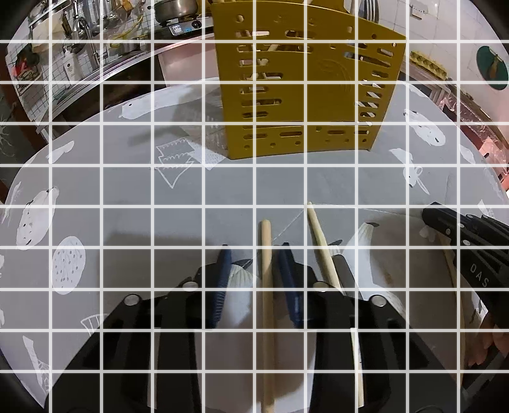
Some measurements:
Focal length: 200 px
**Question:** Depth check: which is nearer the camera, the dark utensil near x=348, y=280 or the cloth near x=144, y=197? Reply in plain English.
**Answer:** The dark utensil is closer to the camera.

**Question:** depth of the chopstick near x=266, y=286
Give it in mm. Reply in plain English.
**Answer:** Maybe 112mm.

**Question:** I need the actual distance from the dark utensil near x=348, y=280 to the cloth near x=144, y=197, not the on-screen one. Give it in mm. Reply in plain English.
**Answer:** Just about 170mm.

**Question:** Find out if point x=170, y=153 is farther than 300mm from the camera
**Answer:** No

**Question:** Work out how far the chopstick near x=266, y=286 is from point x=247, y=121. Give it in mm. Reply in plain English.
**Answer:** That's roughly 119mm.

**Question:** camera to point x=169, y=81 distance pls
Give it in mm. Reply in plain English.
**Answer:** Its depth is about 762mm.

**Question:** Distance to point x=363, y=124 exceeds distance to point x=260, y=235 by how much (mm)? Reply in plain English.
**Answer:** About 26mm further away.

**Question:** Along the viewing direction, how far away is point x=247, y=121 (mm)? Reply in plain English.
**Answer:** 143mm, roughly.

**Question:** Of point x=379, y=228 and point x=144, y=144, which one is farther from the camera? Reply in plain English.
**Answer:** Point x=144, y=144 is farther.

